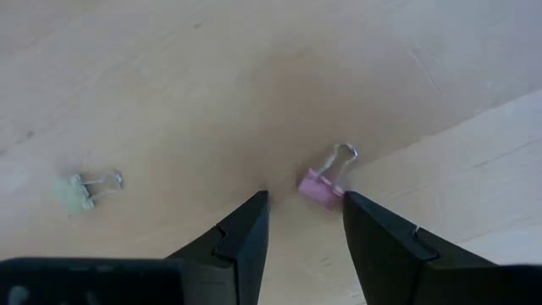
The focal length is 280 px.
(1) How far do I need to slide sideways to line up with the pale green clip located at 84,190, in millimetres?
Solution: 88 to the left
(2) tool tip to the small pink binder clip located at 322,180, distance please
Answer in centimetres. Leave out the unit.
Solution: 1.3
